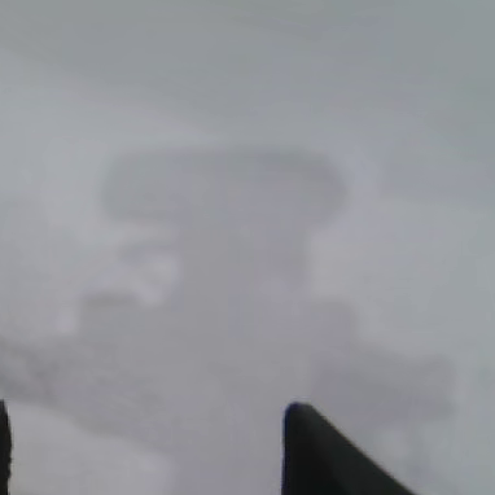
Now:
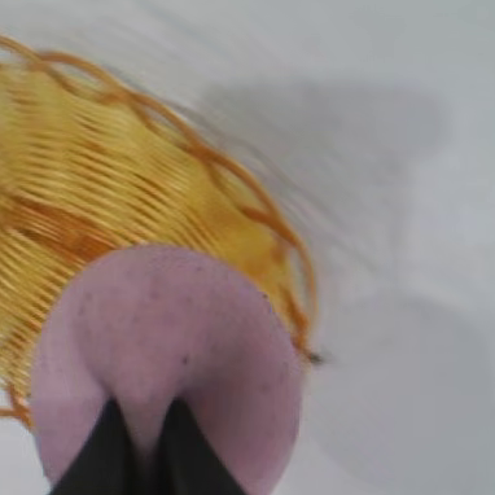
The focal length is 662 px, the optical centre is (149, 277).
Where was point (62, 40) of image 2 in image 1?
out of view
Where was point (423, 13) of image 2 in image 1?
out of view
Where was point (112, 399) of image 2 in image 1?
moved
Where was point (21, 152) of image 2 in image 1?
out of view
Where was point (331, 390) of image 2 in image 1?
out of view
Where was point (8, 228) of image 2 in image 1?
out of view
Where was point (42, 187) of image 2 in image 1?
out of view
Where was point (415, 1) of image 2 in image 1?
out of view
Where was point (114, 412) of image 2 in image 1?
on the gripper
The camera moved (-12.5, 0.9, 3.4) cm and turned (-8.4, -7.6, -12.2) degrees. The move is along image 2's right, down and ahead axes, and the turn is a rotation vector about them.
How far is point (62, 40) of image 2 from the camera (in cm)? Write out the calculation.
In image 1: out of view, so can't triangulate
Estimated depth ≈ 25.6 cm
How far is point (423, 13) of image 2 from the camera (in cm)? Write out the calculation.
In image 1: out of view, so can't triangulate
Estimated depth ≈ 22.6 cm
